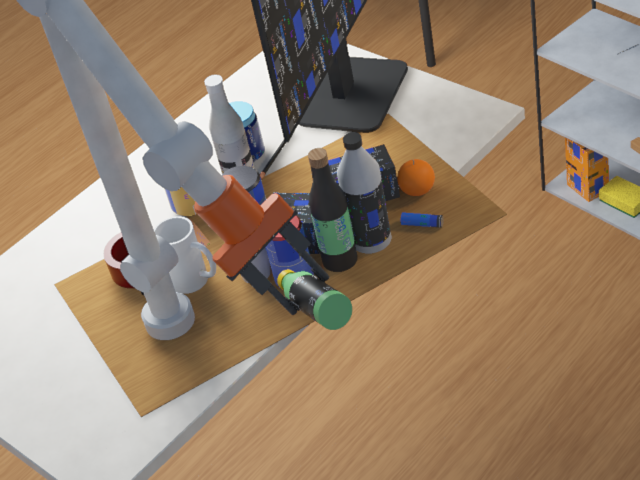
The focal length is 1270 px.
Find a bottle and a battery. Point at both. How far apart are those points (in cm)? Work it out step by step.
Bottle: pixel (364, 196), depth ≈ 203.5 cm
Battery: pixel (422, 220), depth ≈ 213.3 cm
Offset across the image ≈ 10.8 cm
Depth offset = 213.3 - 203.5 = 9.8 cm
Distance = √(offset across the image² + depth offset²) = √(10.8² + 9.8²) = 14.6 cm
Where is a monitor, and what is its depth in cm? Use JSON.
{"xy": [315, 51], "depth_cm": 223.0}
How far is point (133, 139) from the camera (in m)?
3.868
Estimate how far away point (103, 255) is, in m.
2.155
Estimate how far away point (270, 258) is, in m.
2.051
